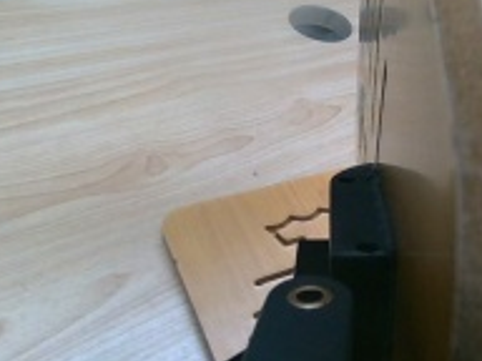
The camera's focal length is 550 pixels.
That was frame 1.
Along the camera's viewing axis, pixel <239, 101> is 34 cm out.
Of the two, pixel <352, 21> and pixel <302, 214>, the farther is pixel <352, 21>.
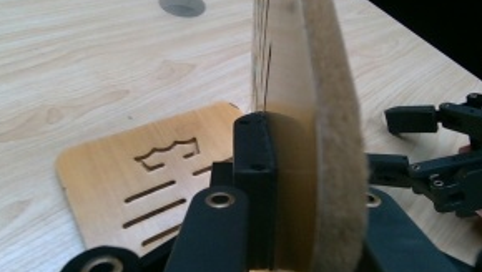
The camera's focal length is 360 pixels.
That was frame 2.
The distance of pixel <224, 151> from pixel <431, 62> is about 30 cm.
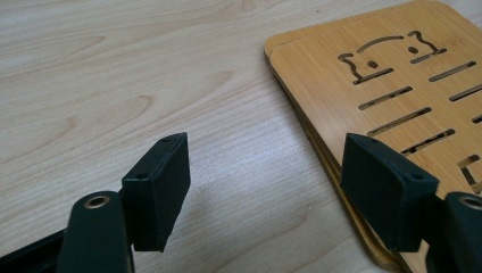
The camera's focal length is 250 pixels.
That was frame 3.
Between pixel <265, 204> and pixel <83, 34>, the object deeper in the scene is pixel <83, 34>.
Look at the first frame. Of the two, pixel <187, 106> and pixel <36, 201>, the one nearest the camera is pixel <36, 201>.
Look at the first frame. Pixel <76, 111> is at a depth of 32 cm.
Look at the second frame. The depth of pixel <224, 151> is 26 cm.
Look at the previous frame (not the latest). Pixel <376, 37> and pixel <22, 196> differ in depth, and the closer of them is pixel <22, 196>.
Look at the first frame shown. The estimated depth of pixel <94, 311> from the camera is 24 cm.
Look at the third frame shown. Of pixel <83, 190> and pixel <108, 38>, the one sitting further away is pixel <108, 38>.
